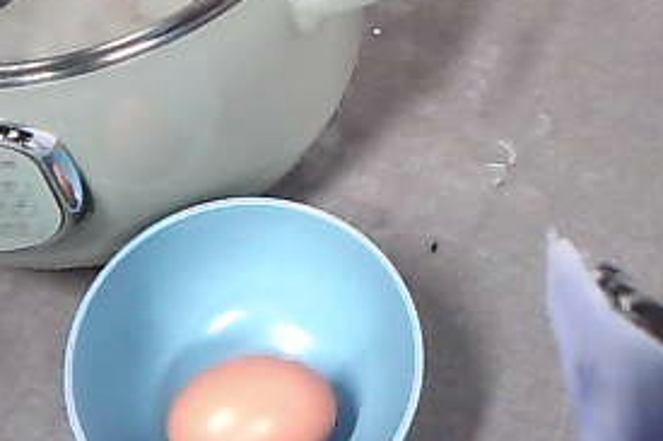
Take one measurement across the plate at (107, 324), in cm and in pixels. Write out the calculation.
True size ≈ 12.2 cm
Opposite edges: (63, 369), (425, 369)
Size in pixels = 425 − 63 = 362 px
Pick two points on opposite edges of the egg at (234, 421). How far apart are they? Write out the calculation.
True size ≈ 5.8 cm
Opposite edges: (167, 421), (336, 421)
Size in pixels = 336 − 167 = 169 px
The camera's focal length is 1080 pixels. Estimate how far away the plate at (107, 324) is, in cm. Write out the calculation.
Depth = focal length × true size / size in pixels = 1080 × 12.2 / 362 = 36.4 cm
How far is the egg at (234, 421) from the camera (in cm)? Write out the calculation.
Depth = focal length × true size / size in pixels = 1080 × 5.8 / 169 = 37.1 cm
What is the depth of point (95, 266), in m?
0.431
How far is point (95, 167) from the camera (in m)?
0.374
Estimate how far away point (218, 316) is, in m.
0.416
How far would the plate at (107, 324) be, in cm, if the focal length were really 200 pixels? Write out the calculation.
Depth = focal length × true size / size in pixels = 200 × 12.2 / 362 = 6.7 cm
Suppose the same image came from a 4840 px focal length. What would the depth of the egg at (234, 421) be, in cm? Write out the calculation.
Depth = focal length × true size / size in pixels = 4840 × 5.8 / 169 = 166.1 cm
